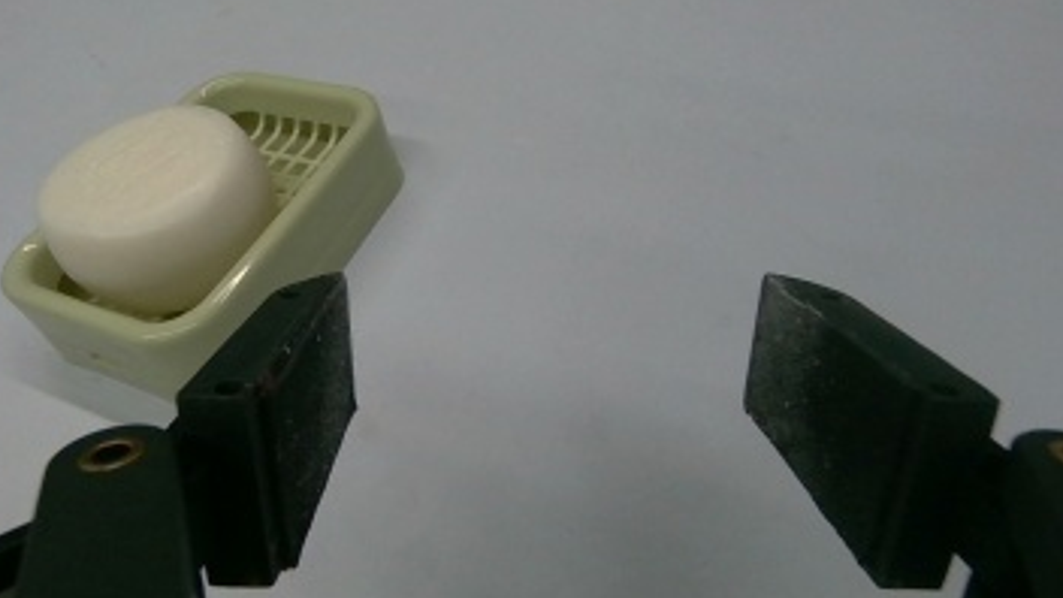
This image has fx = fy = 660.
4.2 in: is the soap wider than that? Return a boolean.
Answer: false
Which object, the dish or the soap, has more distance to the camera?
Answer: the dish
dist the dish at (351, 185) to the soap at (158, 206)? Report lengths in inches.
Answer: about 2.4 in
